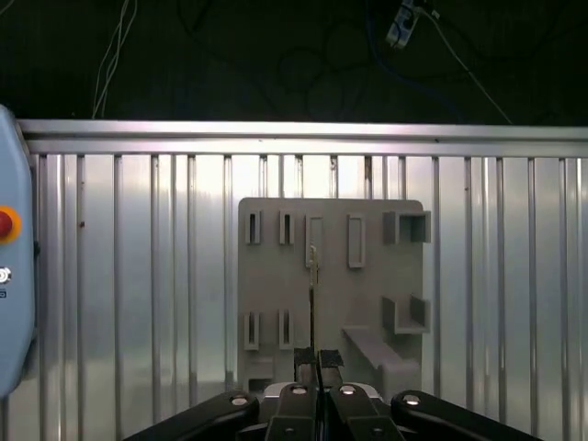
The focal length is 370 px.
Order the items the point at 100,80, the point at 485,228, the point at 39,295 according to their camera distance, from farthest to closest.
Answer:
1. the point at 100,80
2. the point at 485,228
3. the point at 39,295

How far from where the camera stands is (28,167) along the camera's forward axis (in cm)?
36.5

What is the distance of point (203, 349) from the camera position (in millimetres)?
401

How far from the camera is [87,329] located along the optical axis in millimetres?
393

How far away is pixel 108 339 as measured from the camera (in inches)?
15.52

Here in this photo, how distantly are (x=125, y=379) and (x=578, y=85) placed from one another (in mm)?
1680

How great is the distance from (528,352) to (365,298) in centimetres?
21.2

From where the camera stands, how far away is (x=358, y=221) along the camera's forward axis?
1.304ft

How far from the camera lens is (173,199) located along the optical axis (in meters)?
0.402

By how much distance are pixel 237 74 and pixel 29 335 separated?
106.6 centimetres

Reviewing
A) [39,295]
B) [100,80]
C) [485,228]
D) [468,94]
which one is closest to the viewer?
[39,295]

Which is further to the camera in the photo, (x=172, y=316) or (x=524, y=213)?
(x=524, y=213)

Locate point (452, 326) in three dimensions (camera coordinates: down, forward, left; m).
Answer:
(0.117, 0.421, -0.186)

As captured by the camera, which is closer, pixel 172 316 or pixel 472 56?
pixel 172 316

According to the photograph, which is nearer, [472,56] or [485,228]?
[485,228]

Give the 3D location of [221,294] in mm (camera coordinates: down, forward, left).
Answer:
(76, 403, 78)

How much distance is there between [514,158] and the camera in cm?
42.9

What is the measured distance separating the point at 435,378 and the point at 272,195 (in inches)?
11.12

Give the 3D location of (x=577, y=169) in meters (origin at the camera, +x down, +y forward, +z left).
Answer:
(-0.068, 0.436, -0.345)

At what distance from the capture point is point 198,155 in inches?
15.91

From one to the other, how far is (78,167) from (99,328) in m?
0.178

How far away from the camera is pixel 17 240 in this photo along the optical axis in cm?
35.6

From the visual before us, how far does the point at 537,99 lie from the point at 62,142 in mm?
1508
